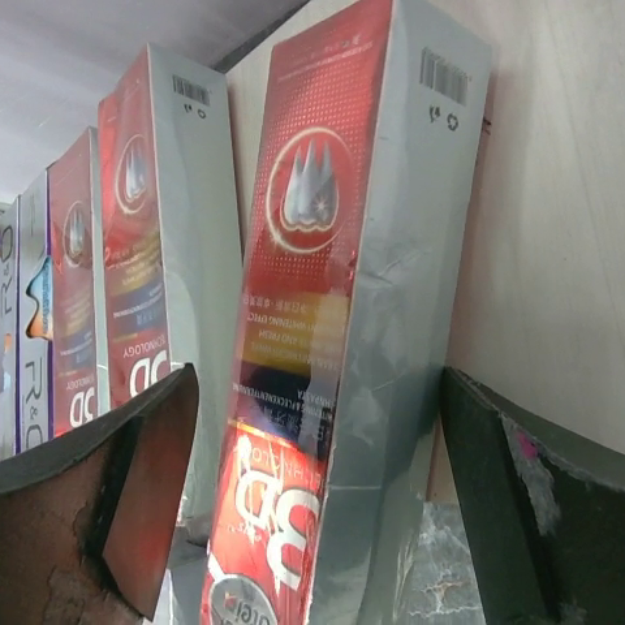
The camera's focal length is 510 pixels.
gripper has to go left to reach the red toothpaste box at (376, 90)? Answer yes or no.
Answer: No.
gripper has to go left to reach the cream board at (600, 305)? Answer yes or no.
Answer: No.
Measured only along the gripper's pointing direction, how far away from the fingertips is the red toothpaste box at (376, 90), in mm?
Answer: 38
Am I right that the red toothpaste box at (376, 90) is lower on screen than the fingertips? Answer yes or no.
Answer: No.
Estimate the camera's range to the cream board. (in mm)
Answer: 129
